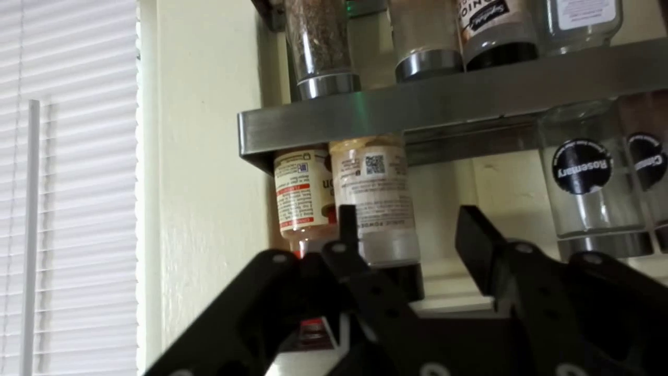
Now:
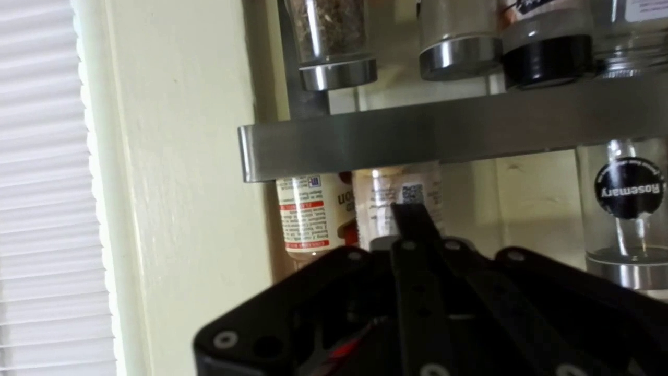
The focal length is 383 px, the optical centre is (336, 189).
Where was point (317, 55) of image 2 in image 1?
[310, 72]
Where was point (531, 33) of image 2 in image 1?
[483, 44]
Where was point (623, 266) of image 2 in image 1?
[587, 238]
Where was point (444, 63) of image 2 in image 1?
[413, 71]
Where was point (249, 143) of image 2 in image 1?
[245, 124]
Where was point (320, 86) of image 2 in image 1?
[312, 95]
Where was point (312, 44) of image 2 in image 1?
[306, 64]
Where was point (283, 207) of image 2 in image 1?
[278, 192]
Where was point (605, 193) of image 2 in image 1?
[561, 173]
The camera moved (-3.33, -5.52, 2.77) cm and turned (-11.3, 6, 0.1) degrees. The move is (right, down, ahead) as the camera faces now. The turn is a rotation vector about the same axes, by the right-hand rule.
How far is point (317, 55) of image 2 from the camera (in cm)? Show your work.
In image 1: (310, 72)
Lens distortion: small
Corrected for the turn = (310, 72) rotated by (11.3, -6, -0.1) degrees = (265, -19)
Shift in y = -19 - 55 = -74 px
Pixels from centre = -19 - 189 = -208 px
Depth = (focal length × move down - pixels from centre × move ahead) / shift = (383 × (-5.52) - (-208) × 2.77) / (-74) = (-2114.16 - (-576.16)) / (-74) = -1538 / (-74) = 20.8 cm
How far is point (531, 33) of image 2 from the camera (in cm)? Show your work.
In image 1: (483, 44)
Lens distortion: small
Corrected for the turn = (483, 44) rotated by (11.3, -6, -0.1) degrees = (450, -44)
Shift in x = 450 - 531 = -81 px
Pixels from centre = 450 - 336 = 114 px
Depth = (focal length × move right - pixels from centre × move ahead) / shift = (383 × (-3.33) - 114 × 2.77) / (-81) = (-1275.39 - 315.78) / (-81) = -1591.17 / (-81) = 19.6 cm
